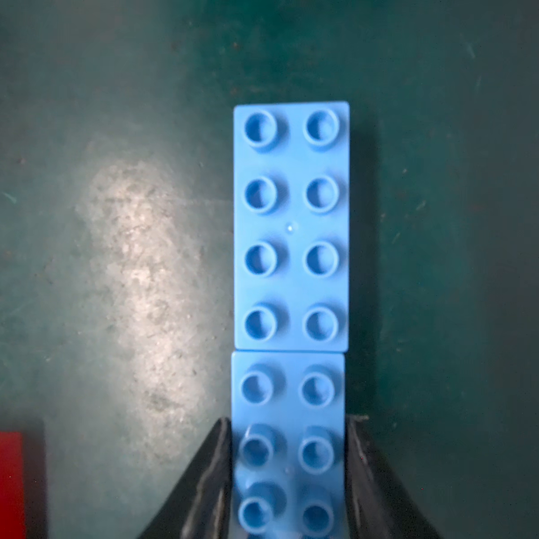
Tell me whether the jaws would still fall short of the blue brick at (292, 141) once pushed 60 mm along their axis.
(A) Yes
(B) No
(B)
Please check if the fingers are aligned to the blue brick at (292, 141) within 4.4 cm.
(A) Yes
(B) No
(B)
